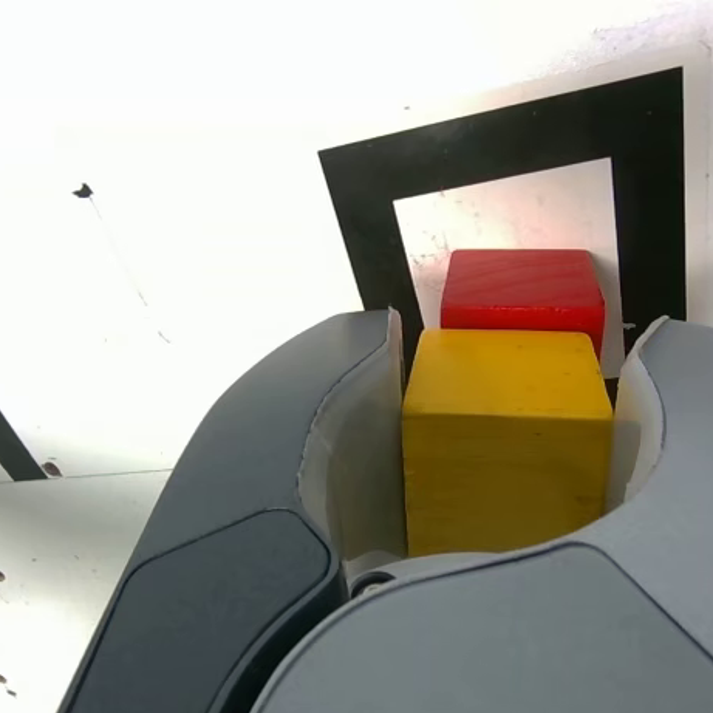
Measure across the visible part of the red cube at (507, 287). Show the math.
Real span ≈ 4.3 cm
Endpoints: (445, 276), (604, 306)
Span in pixels = √((604 − 445)² + (306 − 276)²) = 162 px
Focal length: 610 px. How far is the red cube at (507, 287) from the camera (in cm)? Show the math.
Distance = focal length × real span ÷ span in pixels = 610 × 4.3 ÷ 162 = 16.2 cm
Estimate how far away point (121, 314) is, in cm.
21.7
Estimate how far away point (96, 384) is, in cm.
23.7
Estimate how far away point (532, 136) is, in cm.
16.2
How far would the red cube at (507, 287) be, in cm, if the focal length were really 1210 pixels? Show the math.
Distance = focal length × real span ÷ span in pixels = 1210 × 4.3 ÷ 162 = 32.1 cm
